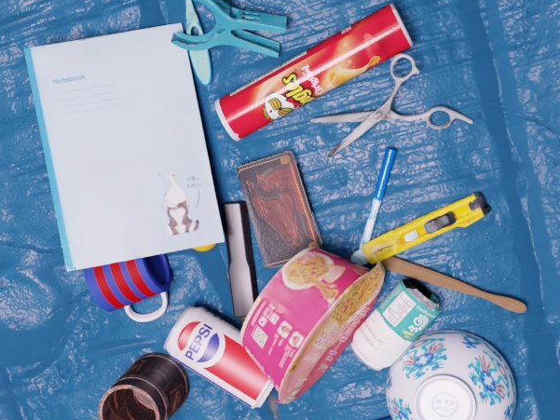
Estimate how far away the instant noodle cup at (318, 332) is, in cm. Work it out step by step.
Opposite edges: (376, 265), (283, 403)
Physical size parallel to the image plane ≈ 18.1 cm
Size in the image = √((376 - 283)² + (403 - 265)²) = 166 px
Focal length ≈ 850 px
Distance = focal length × physical size / size in the image = 850 × 18.1 / 166 = 92.7 cm
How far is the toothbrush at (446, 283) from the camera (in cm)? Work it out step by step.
Opposite edges: (383, 259), (526, 310)
Physical size parallel to the image plane ≈ 16.8 cm
Size in the image = √((526 - 383)² + (310 - 259)²) = 152 px
Distance = focal length × physical size / size in the image = 850 × 16.8 / 152 = 93.9 cm
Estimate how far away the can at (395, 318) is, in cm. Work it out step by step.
Opposite edges: (427, 289), (362, 362)
Physical size parallel to the image plane ≈ 10.9 cm
Size in the image = √((427 - 362)² + (362 - 289)²) = 98 px
Distance = focal length × physical size / size in the image = 850 × 10.9 / 98 = 94.5 cm
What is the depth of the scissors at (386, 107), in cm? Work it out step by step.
Opposite edges: (328, 156), (474, 121)
Physical size parallel to the image plane ≈ 16.1 cm
Size in the image = √((474 - 328)² + (156 - 121)²) = 150 px
Distance = focal length × physical size / size in the image = 850 × 16.1 / 150 = 91.2 cm
